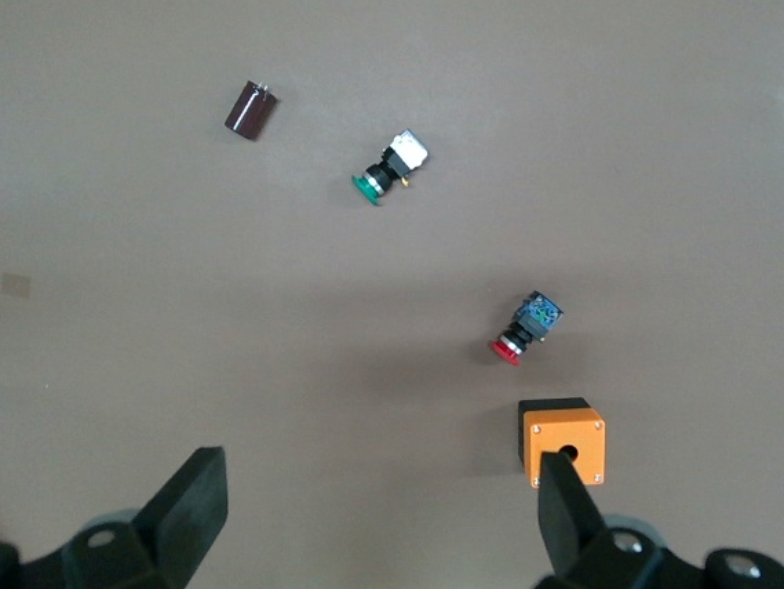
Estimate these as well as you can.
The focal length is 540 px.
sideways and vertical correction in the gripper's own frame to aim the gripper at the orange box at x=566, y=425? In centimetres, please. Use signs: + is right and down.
(16.1, 14.2)
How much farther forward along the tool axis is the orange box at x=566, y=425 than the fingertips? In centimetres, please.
35.9
